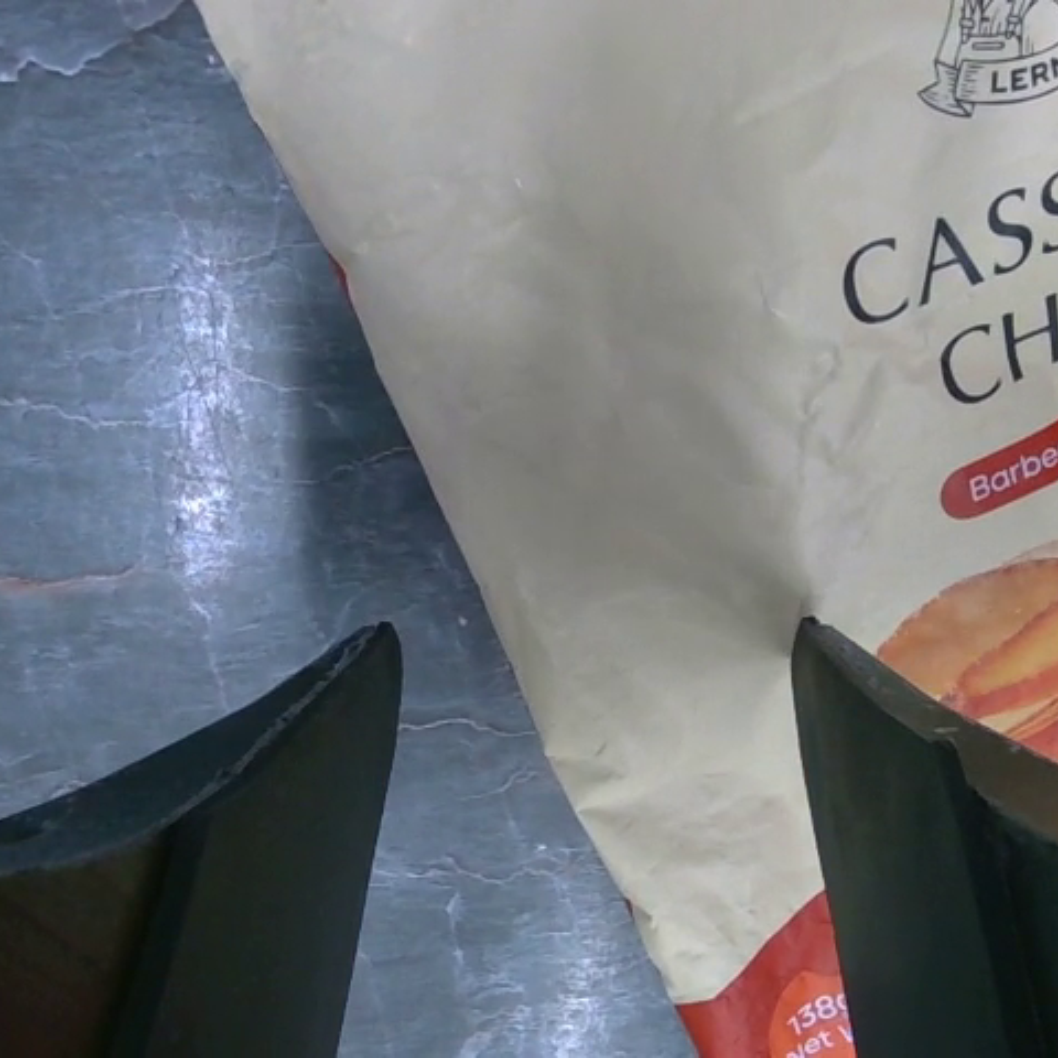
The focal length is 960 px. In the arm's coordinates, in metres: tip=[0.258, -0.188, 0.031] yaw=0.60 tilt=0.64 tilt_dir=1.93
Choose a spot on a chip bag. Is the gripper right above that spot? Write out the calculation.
Chip bag: at (981, 331)
Where the gripper would land: (595, 648)
Gap right in the picture ≈ 0.053 m
Gap up in the picture ≈ 0.050 m
Picture right, in the arm's axes = (cos(yaw), sin(yaw)) = (cos(0.60), sin(0.60)) = (0.825, 0.565)
Picture up, in the arm's axes = (-sin(yaw), cos(yaw)) = (-0.565, 0.825)
Move = gap right × picture right + gap up × picture up = 0.053 × (0.825, 0.565) + 0.050 × (-0.565, 0.825) = (0.015, 0.071) m
Target = tip + move = (0.258, -0.188) + (0.015, 0.071) = (0.273, -0.117) m
Distance to move = √(0.015² + 0.071²) = 0.073 m
Lined up (within 0.02 m)? 0.073 ≥ 0.02, so no
